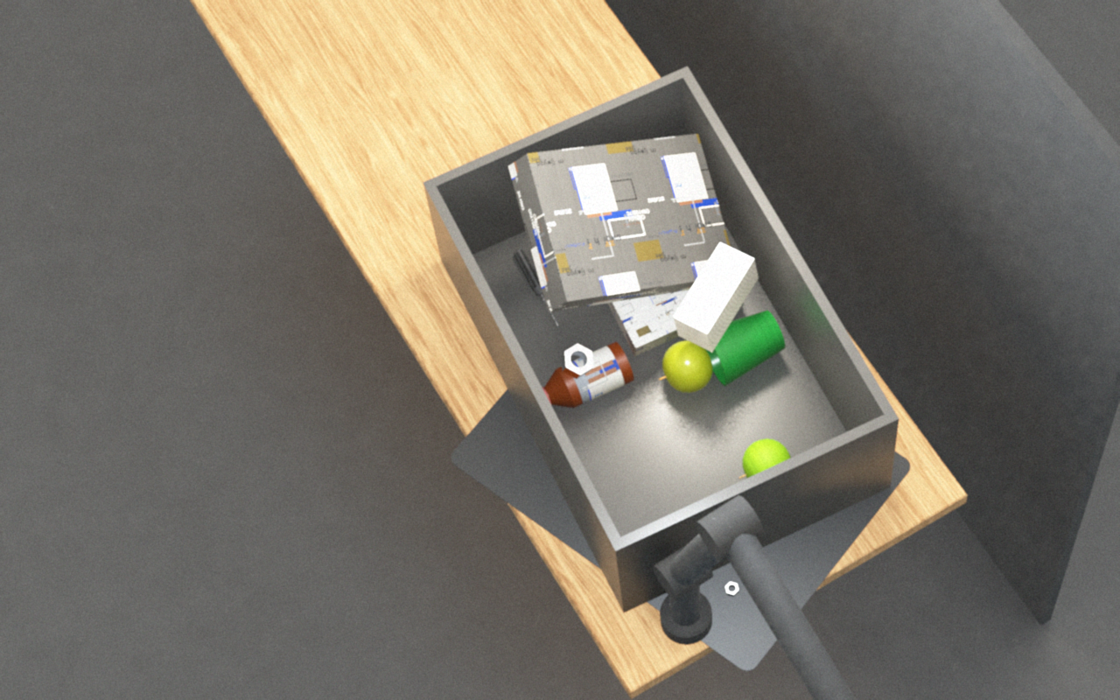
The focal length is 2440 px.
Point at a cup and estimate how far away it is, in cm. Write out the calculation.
Position in the image: (745, 346)
Opposite edges: (730, 324), (756, 365)
Apparent span = sqrt((756 - 730)^2 + (365 - 324)^2) = 49 px
Physical span ≈ 6.6 cm
Depth = focal length * physical span / apparent span = 2440 * 6.6 / 49 = 328.7 cm
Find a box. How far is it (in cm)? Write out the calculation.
Position in the image: (619, 219)
Opposite edges: (609, 144), (634, 298)
Apparent span = sqrt((634 - 609)^2 + (298 - 144)^2) = 156 px
Physical span ≈ 21.4 cm
Depth = focal length * physical span / apparent span = 2440 * 21.4 / 156 = 334.7 cm
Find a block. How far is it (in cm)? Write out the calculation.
Position in the image: (716, 297)
Opposite edges: (688, 340), (742, 253)
Apparent span = sqrt((742 - 688)^2 + (340 - 253)^2) = 102 px
Physical span ≈ 13.7 cm
Depth = focal length * physical span / apparent span = 2440 * 13.7 / 102 = 327.7 cm
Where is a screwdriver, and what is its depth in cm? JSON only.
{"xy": [530, 275], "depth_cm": 346.0}
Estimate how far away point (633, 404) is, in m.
3.375
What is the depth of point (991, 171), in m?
3.220
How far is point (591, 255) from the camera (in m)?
3.236
